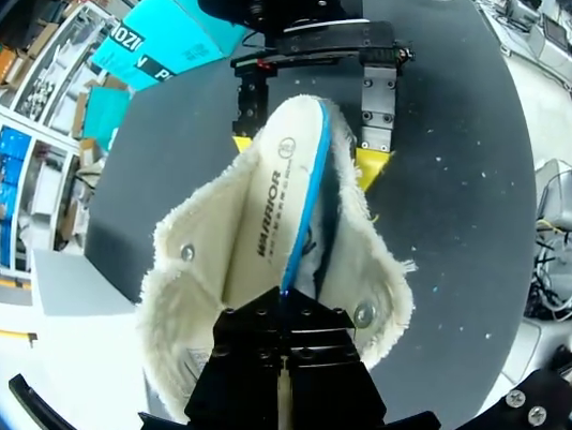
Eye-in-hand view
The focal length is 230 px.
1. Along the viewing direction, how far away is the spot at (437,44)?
15.3 centimetres
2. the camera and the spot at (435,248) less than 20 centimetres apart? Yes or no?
Yes
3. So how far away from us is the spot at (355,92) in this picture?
18.1 centimetres
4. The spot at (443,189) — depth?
13.9 centimetres
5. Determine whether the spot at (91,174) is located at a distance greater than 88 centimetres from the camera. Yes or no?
Yes
